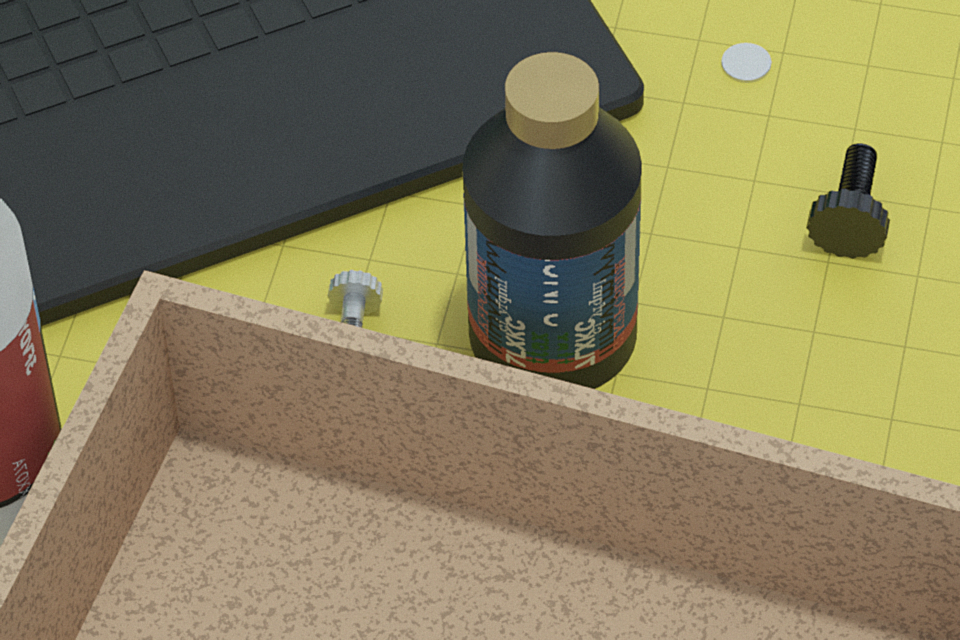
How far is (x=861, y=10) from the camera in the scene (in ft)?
4.108

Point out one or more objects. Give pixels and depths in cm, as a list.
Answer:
- coin (746,62): 123.4 cm
- bottle (553,228): 107.2 cm

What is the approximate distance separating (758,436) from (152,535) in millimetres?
212

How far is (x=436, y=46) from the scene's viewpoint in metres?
1.229

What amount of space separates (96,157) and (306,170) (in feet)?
0.252

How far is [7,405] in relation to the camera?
1035mm

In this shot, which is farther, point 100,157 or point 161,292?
point 100,157

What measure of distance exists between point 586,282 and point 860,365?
115mm

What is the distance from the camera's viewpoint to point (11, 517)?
3.534ft

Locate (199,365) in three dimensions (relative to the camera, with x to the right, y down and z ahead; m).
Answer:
(-0.094, 0.015, 1.101)

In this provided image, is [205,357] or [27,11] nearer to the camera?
[205,357]

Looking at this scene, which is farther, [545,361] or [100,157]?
[100,157]

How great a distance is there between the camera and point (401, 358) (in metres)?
1.061

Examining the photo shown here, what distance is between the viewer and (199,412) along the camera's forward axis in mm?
1123

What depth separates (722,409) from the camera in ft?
3.736

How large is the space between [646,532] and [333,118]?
0.711 feet

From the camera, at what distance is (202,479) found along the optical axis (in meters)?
1.121

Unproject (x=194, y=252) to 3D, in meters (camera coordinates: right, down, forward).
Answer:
(-0.101, -0.024, 1.172)
